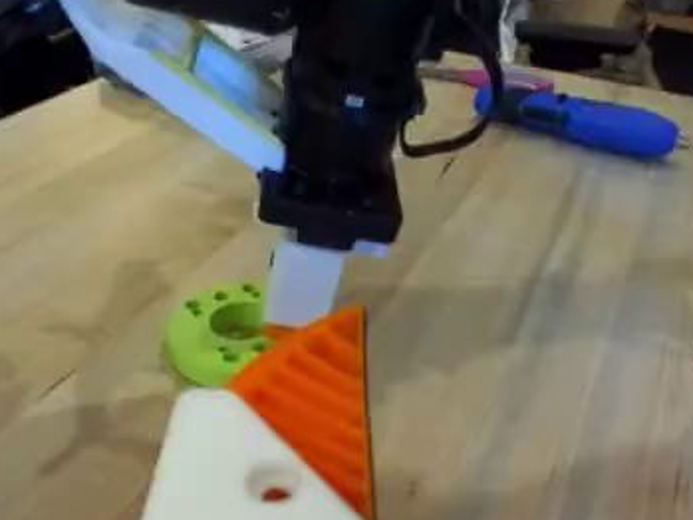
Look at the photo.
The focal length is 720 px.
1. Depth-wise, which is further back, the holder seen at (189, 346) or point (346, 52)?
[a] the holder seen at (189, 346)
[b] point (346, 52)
[a] the holder seen at (189, 346)
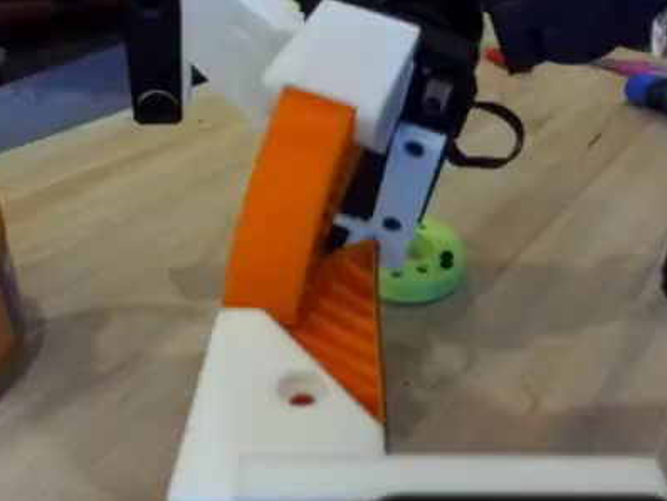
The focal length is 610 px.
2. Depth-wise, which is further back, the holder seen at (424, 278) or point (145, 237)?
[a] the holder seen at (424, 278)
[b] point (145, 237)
[b] point (145, 237)
